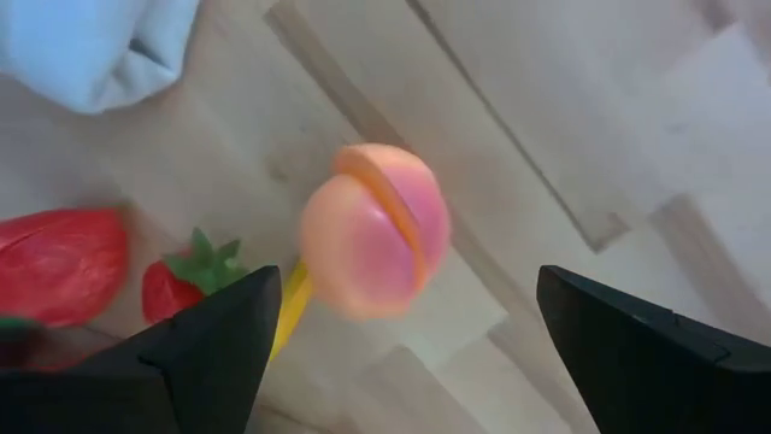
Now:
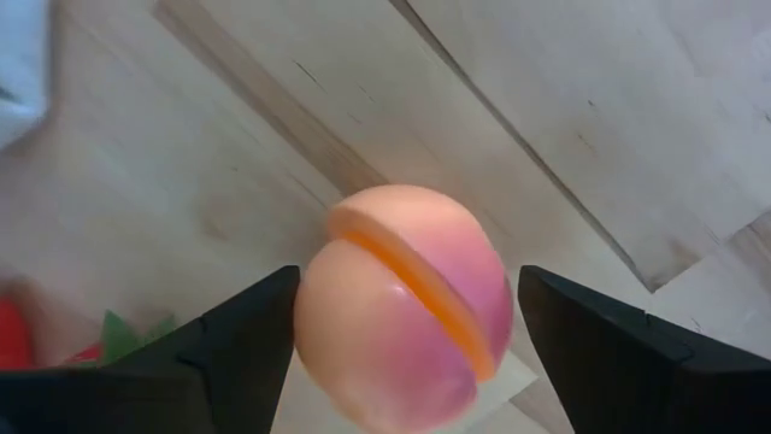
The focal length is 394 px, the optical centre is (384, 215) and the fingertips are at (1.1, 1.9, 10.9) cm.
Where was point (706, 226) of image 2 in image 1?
[634, 204]
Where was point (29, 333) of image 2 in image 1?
[125, 239]
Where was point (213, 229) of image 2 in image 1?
[276, 174]
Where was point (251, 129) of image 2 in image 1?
[316, 101]
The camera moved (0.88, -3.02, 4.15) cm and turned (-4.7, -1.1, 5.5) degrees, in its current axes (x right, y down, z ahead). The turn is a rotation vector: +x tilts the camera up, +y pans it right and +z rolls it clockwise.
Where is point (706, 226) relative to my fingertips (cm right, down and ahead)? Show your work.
Match in image 1: (634, 204)
Lens distortion: small
With the camera's turn undone = (634, 204) rotated by (4.7, 1.1, -5.5) degrees = (643, 146)
Disparity in y = 146 - 226 = -80 px
Pixels from centre = 146 - 215 = -69 px
Depth = (focal length * move down - pixels from centre * move ahead) / disparity = (394 * (-3.02) - (-69) * 4.15) / (-80) = (-1189.88 - (-286.35)) / (-80) = -903.53 / (-80) = 11.3 cm
Right of the camera ≈ 9.4 cm
Down from the camera ≈ 0.3 cm
Offset = (right, down, depth) - fingertips = (9.4, 0.3, 11.3) - (1.1, 1.9, 10.9) = (8.3, -1.6, 0.4) cm
Between the fingers? no
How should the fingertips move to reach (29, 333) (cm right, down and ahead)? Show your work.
Match in image 1: (125, 239)
Lens distortion: small
With the camera's turn undone = (125, 239) rotated by (4.7, 1.1, -5.5) degrees = (139, 231)
Disparity in x = 139 - 29 = 110 px
Pixels from centre = 139 - 384 = -245 px
Depth = (focal length * move right - pixels from centre * move ahead) / disparity = (394 * 0.88 - (-245) * 4.15) / 110 = (346.72 - (-1016.75)) / 110 = 1363.47 / 110 = 12.4 cm
Right of the camera = (x - centre x) * depth / focal length = (29 - 384) * 12.4 / 394 = -11.2 cm
Down from the camera = (y - centre y) * depth / focal length = (333 - 215) * 12.4 / 394 = 3.7 cm
Offset = (right, down, depth) - fingertips = (-11.2, 3.7, 12.4) - (1.1, 1.9, 10.9) = (-12.3, 1.8, 1.5) cm
Between the fingers? no
